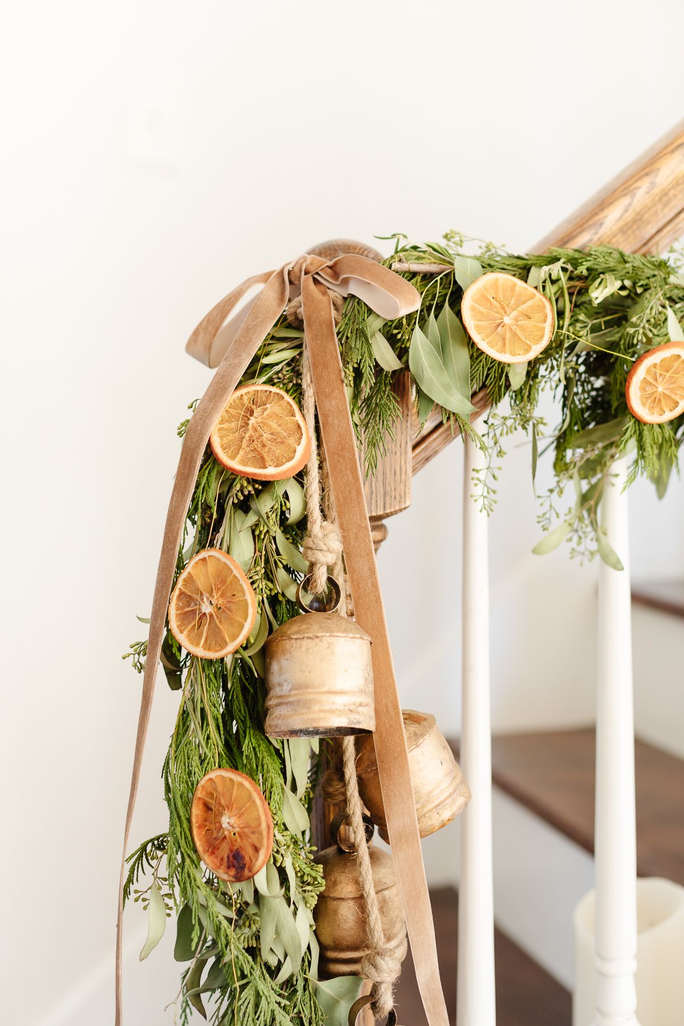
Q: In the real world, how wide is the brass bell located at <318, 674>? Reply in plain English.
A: The real-world width of the brass bell located at <318, 674> is close to 6.1 cm.
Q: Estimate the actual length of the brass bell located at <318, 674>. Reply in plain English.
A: Taking its longest dimension, the brass bell located at <318, 674> measures about 9.2 cm.
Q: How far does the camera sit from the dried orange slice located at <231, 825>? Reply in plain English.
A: From the viewpoint of this photo, the dried orange slice located at <231, 825> is 70.0 cm away.
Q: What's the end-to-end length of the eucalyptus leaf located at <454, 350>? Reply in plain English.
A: Along its longest axis, the eucalyptus leaf located at <454, 350> measures 6.4 cm.
